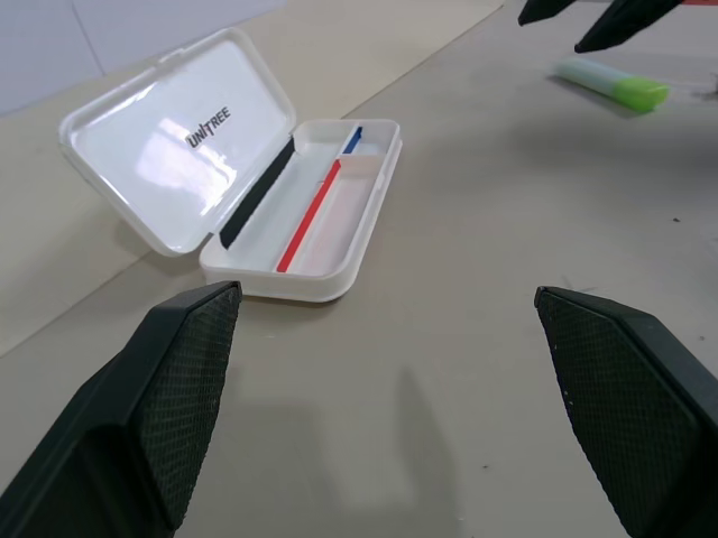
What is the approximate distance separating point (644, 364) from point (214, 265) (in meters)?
0.227

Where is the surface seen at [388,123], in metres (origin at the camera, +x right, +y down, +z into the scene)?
(0.026, -0.120, 0.363)

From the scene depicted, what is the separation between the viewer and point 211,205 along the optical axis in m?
0.274

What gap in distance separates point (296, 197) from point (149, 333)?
0.824ft

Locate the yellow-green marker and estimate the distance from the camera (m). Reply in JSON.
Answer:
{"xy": [615, 84], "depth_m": 0.392}

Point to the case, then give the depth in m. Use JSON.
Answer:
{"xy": [169, 146], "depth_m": 0.261}

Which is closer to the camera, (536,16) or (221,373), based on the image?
(221,373)

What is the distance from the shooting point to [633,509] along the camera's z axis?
2.69 inches

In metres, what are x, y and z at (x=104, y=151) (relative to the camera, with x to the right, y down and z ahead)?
(-0.129, -0.061, 0.225)

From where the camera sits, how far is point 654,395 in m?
0.064

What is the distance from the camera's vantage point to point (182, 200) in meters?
0.257

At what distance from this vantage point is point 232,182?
0.296 metres

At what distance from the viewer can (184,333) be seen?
0.072 meters

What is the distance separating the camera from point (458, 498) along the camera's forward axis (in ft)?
0.499

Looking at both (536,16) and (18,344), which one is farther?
(536,16)

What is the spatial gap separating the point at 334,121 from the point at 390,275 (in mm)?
183

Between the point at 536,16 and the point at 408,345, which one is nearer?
the point at 408,345

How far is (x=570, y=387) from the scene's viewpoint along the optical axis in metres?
0.088

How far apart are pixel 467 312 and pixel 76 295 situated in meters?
0.224
